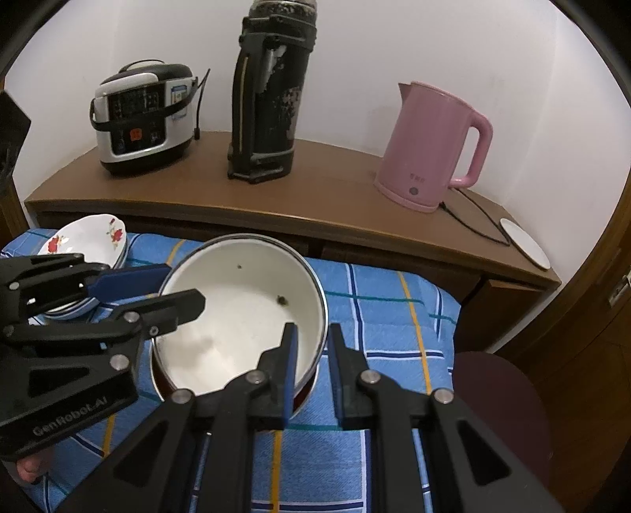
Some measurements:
Input: Need to know the nearer one: the point at <489, 153> or the point at <198, 255>.
Output: the point at <198, 255>
Input: Need to know the nearer one: the point at <268, 175> or the point at <204, 209>.
Output: the point at <204, 209>
Input: Need to know the nearer one: the point at <282, 249> or the point at <130, 156>.
Output: the point at <282, 249>
Input: Less than 700 mm between the lens and the point at <160, 137>? True or false?
Output: true
Input: What is the true 3D distance from the point at <198, 255> to the point at <489, 153>? Roughly is fine.
Output: 854 mm
Input: Please estimate how far the point at <282, 249> lies from the point at <160, 137>. Roughly is fine.
Output: 367 mm
